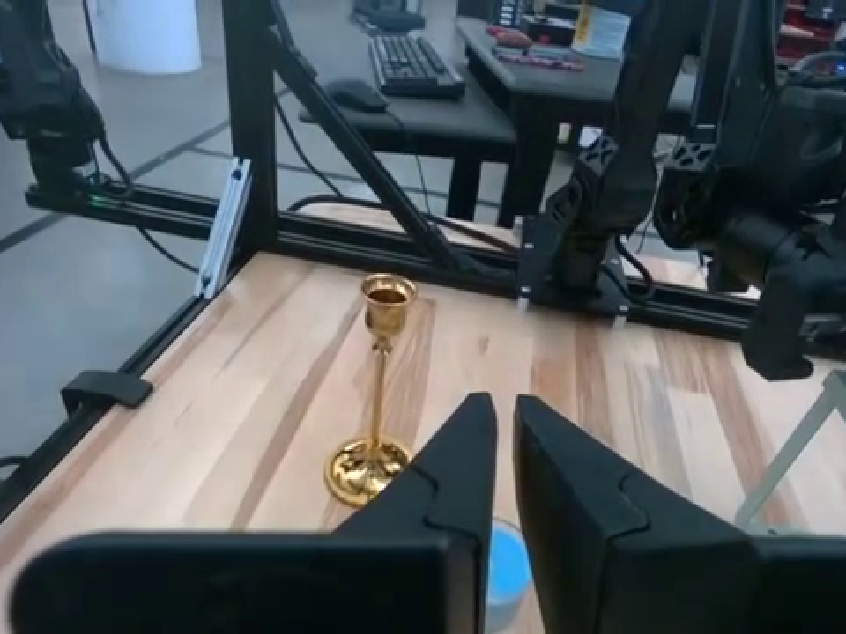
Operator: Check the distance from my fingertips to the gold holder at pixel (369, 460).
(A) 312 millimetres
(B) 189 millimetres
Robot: A
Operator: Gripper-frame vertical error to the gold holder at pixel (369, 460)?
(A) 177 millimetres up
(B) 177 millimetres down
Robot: B
